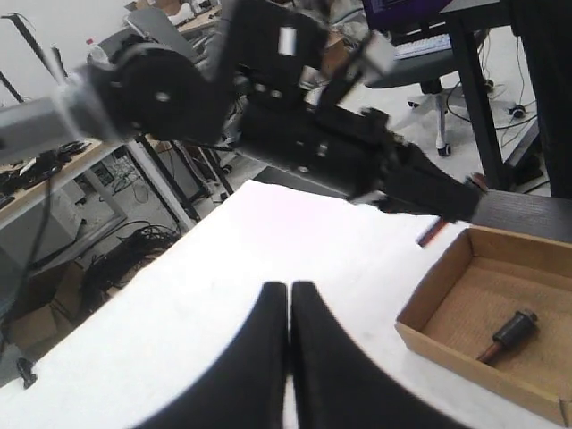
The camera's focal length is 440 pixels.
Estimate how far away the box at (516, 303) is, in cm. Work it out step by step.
True size ≈ 15.8 cm
Edges: (477, 383), (548, 240)
Apparent size = √((548 - 477)² + (383 - 240)²) = 160 px
Depth = focal length × true size / apparent size = 440 × 15.8 / 160 = 43.5 cm
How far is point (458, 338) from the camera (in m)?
0.439
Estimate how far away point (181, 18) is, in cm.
391.1
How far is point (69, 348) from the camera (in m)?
0.720
